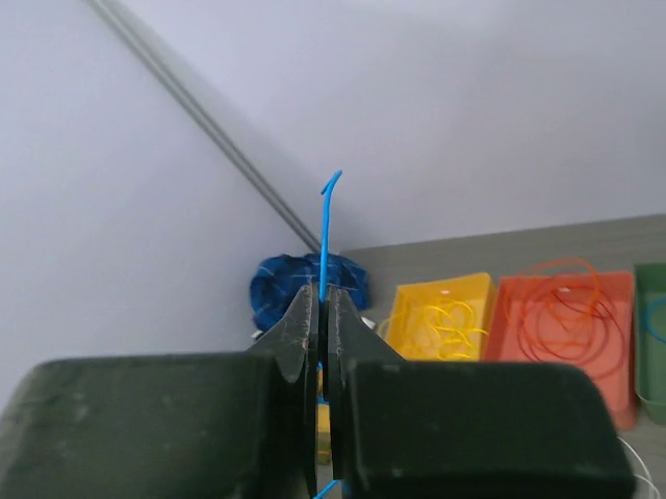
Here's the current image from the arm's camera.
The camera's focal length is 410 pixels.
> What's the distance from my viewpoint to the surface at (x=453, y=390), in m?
Maybe 0.033 m.
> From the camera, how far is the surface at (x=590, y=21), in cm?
Close to 49.8 cm.
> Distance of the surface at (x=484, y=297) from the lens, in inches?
The camera is 28.9 in from the surface at (x=484, y=297).
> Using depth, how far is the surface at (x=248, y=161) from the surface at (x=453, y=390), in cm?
102.6 cm
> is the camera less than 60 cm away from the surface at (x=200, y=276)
no
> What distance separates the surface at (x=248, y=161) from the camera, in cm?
The surface at (x=248, y=161) sits about 100.8 cm away.
